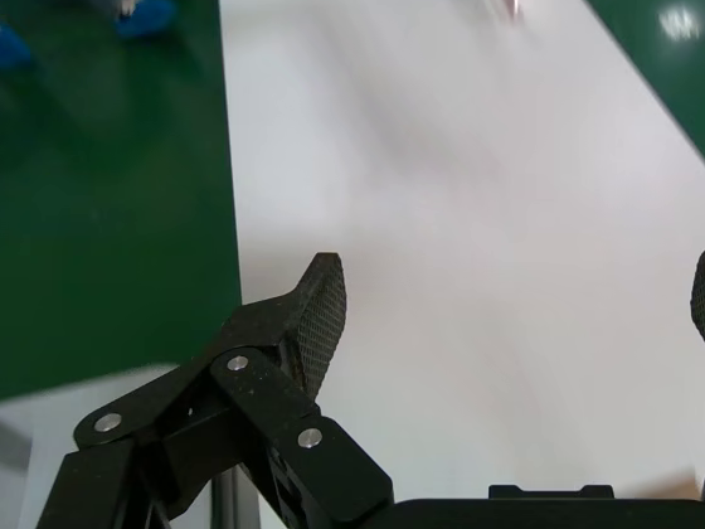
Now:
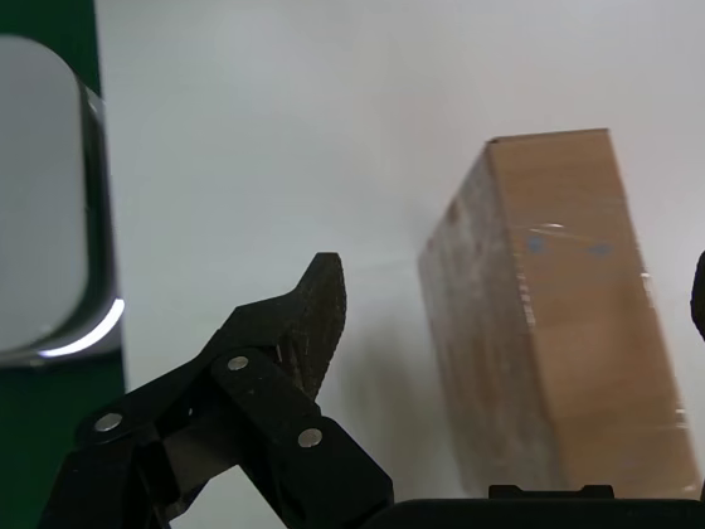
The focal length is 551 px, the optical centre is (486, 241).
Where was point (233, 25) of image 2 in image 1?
[354, 360]
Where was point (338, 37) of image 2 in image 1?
[438, 353]
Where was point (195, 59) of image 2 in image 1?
[327, 395]
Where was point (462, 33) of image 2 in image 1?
[541, 328]
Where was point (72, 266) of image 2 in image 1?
out of view
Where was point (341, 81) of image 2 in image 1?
[446, 392]
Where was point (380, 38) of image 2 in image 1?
[473, 347]
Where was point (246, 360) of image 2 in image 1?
on the gripper
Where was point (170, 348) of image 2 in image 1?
out of view
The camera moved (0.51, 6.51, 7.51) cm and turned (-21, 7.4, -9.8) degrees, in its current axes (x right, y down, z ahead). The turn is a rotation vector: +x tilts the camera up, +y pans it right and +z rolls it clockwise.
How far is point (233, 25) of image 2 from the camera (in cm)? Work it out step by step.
Match in image 1: (354, 360)
Lens distortion: small
Corrected for the turn = (354, 360) rotated by (21, -7.4, 9.8) degrees = (275, 125)
Shift in y = 125 - 25 = 100 px
Pixels from centre = 125 - 241 = -116 px
Depth = (focal length * move down - pixels from centre * move ahead) / shift = (551 * 6.51 - (-116) * 7.51) / 100 = (3587.01 - (-871.16)) / 100 = 4458.17 / 100 = 44.6 cm
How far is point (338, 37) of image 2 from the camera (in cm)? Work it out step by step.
Match in image 1: (438, 353)
Lens distortion: small
Corrected for the turn = (438, 353) rotated by (21, -7.4, 9.8) degrees = (364, 133)
Shift in y = 133 - 37 = 96 px
Pixels from centre = 133 - 241 = -108 px
Depth = (focal length * move down - pixels from centre * move ahead) / shift = (551 * 6.51 - (-108) * 7.51) / 96 = (3587.01 - (-811.08)) / 96 = 4398.09 / 96 = 45.8 cm
